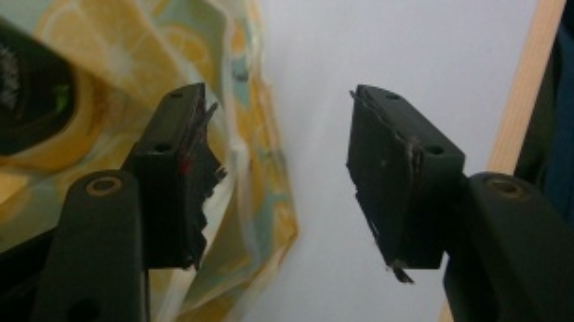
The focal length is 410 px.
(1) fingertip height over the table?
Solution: To bring its tips level with the table, the hand must descend 7.7 cm.
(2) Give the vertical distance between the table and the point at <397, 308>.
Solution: Measured up from the table, the point at <397, 308> is at 0.0 cm.
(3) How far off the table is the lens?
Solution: The camera is 19.1 cm above the table.
